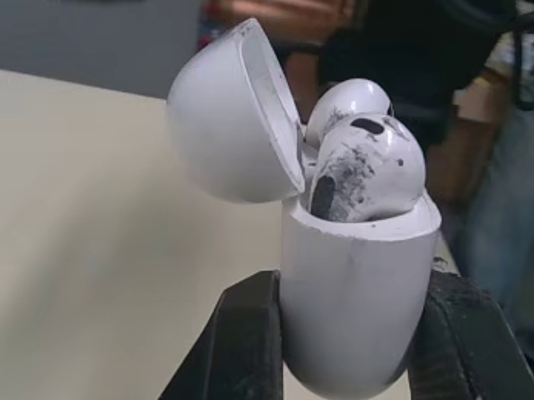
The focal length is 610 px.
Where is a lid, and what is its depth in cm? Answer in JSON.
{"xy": [234, 120], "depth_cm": 6.8}
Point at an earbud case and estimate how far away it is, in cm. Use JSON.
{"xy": [353, 279], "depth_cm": 7.1}
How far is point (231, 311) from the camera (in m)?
0.080
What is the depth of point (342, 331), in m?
0.075
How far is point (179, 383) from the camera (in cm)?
6.9
